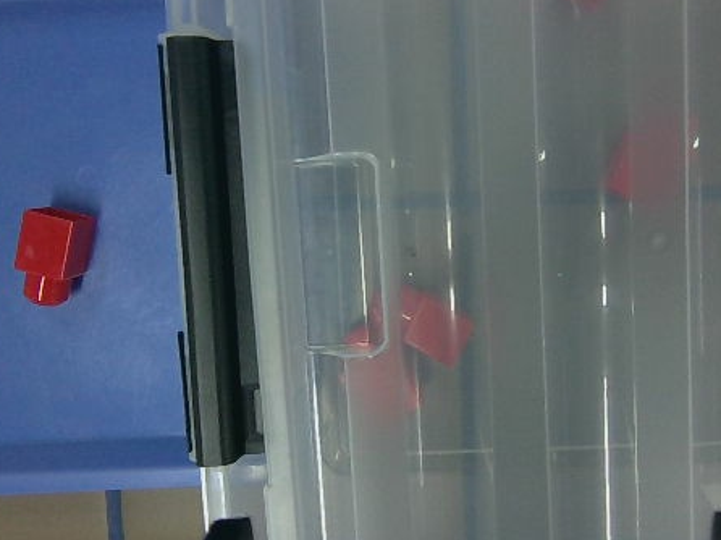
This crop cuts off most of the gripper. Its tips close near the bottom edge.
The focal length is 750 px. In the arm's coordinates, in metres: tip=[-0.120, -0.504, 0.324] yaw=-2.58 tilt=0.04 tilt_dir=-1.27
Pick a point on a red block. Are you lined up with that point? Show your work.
Red block: pixel (54, 249)
Going straight down, the gripper lands at: (438, 312)
Gap right in the image ~ -0.232 m
Gap up in the image ~ 0.048 m
Image right, in the arm's axes = (cos(yaw), sin(yaw)) = (cos(-2.58), sin(-2.58)) = (-0.846, -0.533)
Image up, in the arm's axes = (-sin(yaw), cos(yaw)) = (0.533, -0.846)
Move = gap right * image right + gap up * image up = -0.232 * (-0.846, -0.533) + 0.048 * (0.533, -0.846) = (0.222, 0.083) m
New position = tip + move = (-0.120, -0.504) + (0.222, 0.083) = (0.102, -0.421) m
Length of the move = sqrt(0.222**2 + 0.083**2) = 0.237 m
Lined up (within 0.02 m)? 0.237 >= 0.02, so no
